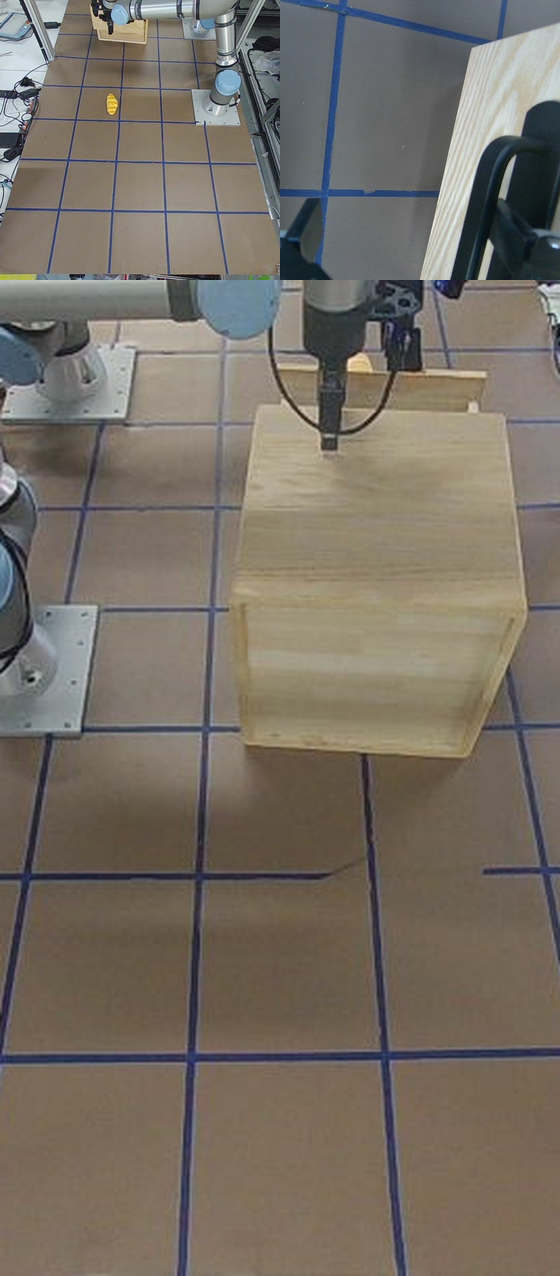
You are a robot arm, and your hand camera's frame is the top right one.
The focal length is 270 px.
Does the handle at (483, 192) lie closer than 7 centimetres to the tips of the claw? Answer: yes
